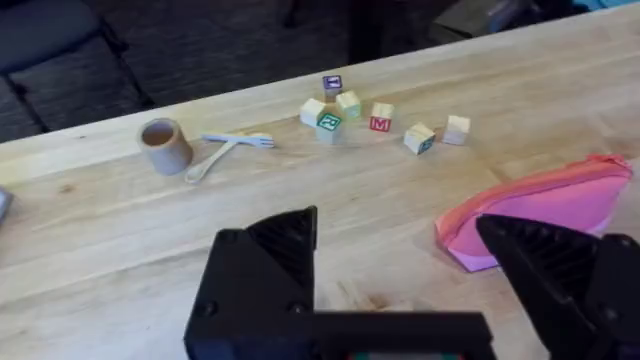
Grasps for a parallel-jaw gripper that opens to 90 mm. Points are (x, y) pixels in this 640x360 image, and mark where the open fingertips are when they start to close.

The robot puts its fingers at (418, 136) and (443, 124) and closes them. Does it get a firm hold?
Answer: No

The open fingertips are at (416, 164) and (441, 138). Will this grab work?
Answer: No

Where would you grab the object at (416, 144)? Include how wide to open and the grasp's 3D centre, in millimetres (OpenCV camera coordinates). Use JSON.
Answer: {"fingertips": [[403, 126], [435, 159]], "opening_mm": 73, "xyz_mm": [151, -62, 537]}

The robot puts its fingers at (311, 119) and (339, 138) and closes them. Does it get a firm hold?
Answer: No

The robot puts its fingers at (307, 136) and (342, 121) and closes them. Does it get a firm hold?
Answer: Yes

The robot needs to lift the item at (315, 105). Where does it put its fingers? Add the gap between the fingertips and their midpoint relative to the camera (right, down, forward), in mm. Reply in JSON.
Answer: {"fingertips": [[305, 133], [331, 108]], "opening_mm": 64, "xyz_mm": [2, -100, 568]}

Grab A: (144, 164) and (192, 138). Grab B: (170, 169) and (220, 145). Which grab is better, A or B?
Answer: A

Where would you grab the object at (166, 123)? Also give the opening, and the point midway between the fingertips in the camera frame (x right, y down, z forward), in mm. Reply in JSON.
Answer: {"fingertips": [[140, 160], [191, 133]], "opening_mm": 80, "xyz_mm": [-217, -54, 526]}

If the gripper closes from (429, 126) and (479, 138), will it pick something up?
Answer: Yes

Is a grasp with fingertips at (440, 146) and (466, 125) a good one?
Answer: Yes

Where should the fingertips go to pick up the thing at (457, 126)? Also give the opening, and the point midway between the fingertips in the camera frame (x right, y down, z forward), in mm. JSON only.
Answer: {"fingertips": [[436, 131], [471, 138]], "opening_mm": 52, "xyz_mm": [203, -73, 541]}

